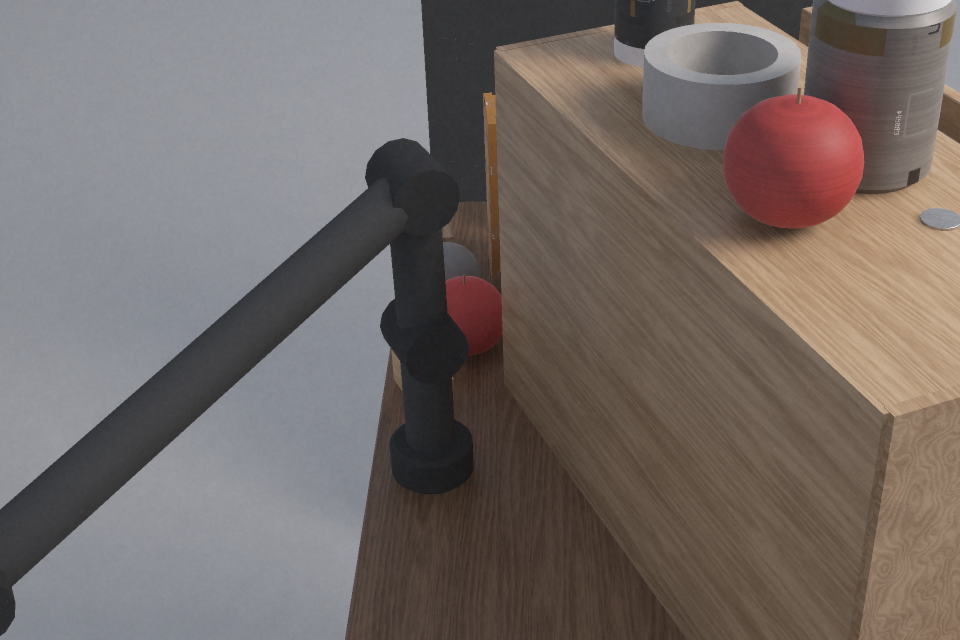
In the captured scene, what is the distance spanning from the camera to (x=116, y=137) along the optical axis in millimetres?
3833

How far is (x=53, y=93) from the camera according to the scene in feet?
13.414

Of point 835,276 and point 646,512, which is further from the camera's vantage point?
point 646,512

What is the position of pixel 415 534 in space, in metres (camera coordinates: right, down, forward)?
(-0.051, 0.171, 1.125)

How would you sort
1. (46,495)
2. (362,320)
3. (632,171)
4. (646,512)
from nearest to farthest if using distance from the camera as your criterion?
(46,495) → (632,171) → (646,512) → (362,320)

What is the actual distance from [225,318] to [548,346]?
0.999 feet

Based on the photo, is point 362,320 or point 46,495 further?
point 362,320

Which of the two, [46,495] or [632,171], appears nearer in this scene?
[46,495]

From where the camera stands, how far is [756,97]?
0.935 metres

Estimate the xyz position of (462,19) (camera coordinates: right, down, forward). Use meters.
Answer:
(-0.023, -0.390, 1.832)

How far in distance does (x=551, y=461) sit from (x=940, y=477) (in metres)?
0.487

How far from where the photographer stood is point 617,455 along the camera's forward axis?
3.495 ft

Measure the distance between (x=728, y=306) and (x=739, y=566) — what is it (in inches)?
7.18

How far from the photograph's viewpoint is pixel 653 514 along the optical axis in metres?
1.026

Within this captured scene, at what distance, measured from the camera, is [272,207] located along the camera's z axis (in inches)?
136.85

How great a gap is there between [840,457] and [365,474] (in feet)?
6.271

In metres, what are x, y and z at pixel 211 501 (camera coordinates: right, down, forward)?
(-0.488, 0.330, 2.565)

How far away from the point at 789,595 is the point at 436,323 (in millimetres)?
358

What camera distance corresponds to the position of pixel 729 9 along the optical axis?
1.163 meters

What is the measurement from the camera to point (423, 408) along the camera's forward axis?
1129 millimetres

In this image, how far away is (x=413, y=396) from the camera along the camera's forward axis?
1126mm

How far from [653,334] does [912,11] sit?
265 millimetres

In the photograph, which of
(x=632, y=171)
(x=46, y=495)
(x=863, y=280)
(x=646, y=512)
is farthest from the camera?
(x=646, y=512)
